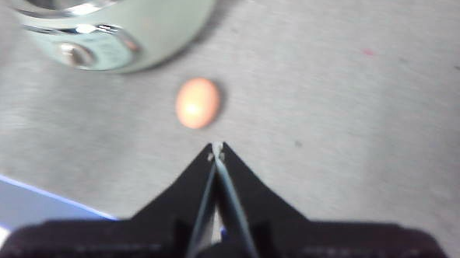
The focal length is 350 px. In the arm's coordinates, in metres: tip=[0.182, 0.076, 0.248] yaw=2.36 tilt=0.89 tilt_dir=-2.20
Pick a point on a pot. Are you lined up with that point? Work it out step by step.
Pot: at (129, 15)
Where the gripper would land if lowered straight down: (259, 229)
Gap right in the image ≈ -0.110 m
Gap up in the image ≈ 0.183 m
Image right, in the arm's axes = (cos(yaw), sin(yaw)) = (cos(2.36), sin(2.36)) = (-0.710, 0.704)
Image up, in the arm's axes = (-sin(yaw), cos(yaw)) = (-0.704, -0.710)
Move = gap right × image right + gap up × image up = -0.110 × (-0.710, 0.704) + 0.183 × (-0.704, -0.710) = (-0.051, -0.207) m
Target = tip + move = (0.182, 0.076) + (-0.051, -0.207) = (0.131, -0.131) m
Length of the move = √((-0.051)² + (-0.207)²) = 0.213 m
Lined up (within 0.02 m)? 0.213 ≥ 0.02, so no
